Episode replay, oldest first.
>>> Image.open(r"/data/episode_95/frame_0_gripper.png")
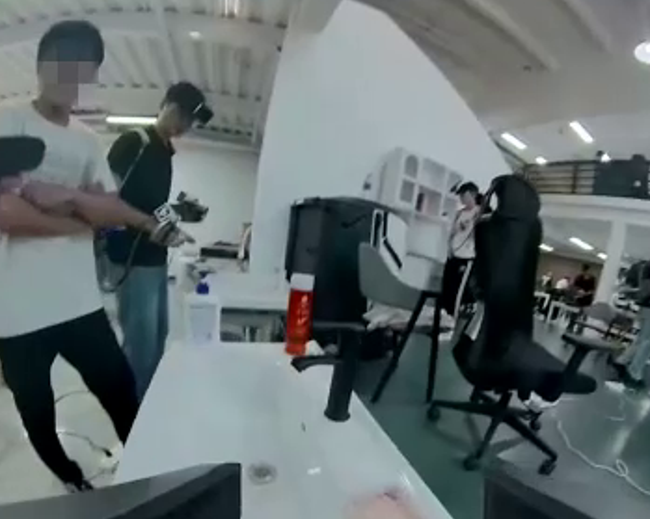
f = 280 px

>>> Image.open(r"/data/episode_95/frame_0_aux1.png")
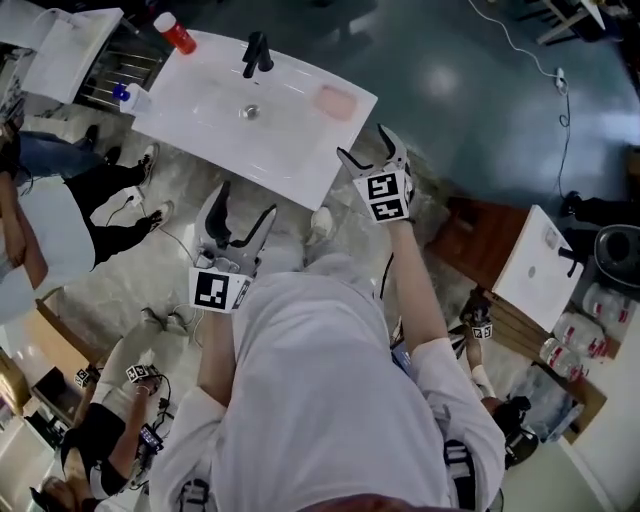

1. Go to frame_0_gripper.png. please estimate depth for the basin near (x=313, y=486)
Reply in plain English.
Estimated at 0.29 m.
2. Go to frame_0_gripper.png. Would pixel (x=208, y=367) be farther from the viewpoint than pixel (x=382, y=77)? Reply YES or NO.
NO.
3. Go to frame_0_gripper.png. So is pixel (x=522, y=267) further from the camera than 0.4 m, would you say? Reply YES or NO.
YES.
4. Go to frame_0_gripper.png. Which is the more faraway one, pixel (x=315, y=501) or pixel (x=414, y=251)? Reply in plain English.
Pixel (x=414, y=251) is further.
